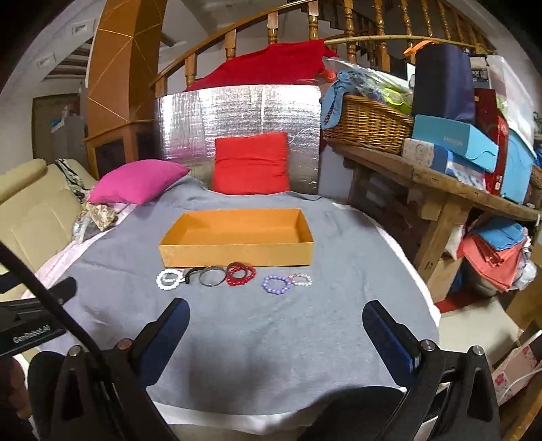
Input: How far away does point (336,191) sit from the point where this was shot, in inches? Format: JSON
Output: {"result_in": 50.1}
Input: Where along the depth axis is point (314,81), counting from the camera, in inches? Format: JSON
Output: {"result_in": 33.6}
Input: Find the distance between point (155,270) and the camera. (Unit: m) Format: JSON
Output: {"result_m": 0.455}
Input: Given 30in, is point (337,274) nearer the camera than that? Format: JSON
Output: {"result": true}
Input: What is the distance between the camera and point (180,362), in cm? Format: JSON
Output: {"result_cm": 26.6}
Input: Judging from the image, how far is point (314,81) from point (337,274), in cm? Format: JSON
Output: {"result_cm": 99.7}
